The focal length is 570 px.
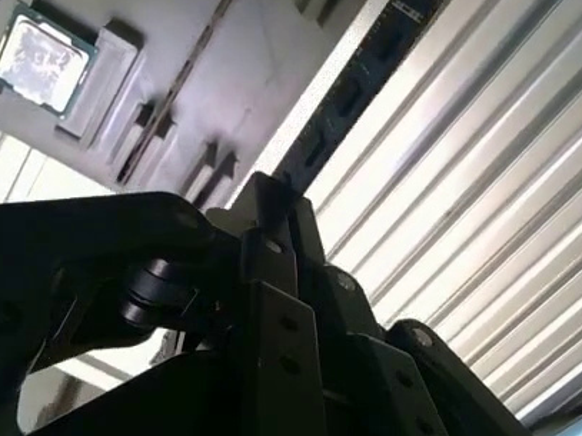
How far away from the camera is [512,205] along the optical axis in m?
0.302

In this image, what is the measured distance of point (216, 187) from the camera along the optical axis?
0.258 m

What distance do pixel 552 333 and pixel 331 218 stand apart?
157 mm

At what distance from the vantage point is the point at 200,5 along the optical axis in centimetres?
23.9

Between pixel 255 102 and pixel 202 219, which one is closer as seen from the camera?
pixel 202 219

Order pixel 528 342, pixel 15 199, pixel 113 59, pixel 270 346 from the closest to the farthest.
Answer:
pixel 270 346 < pixel 113 59 < pixel 15 199 < pixel 528 342

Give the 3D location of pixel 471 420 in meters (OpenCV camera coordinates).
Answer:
(0.031, 0.035, 0.100)

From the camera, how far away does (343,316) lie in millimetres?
110

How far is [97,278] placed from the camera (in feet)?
0.306

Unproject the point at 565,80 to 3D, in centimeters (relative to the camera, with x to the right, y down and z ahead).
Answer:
(12.7, -6.4, 27.2)

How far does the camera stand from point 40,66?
0.237m

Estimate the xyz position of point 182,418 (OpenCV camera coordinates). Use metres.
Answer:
(-0.014, 0.027, 0.073)

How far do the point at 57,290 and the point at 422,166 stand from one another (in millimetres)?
232

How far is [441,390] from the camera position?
0.104 m

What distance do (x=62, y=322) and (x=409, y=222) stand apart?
0.236m

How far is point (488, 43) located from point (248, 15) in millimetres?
109

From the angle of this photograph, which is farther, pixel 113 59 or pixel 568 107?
pixel 568 107

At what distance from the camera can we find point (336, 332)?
0.350 feet

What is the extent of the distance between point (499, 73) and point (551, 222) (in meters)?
0.089

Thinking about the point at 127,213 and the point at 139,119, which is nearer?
the point at 127,213

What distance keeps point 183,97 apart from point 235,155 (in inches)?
1.43

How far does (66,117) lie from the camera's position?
0.821 feet

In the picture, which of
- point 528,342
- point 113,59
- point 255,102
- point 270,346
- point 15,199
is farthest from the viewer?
point 528,342
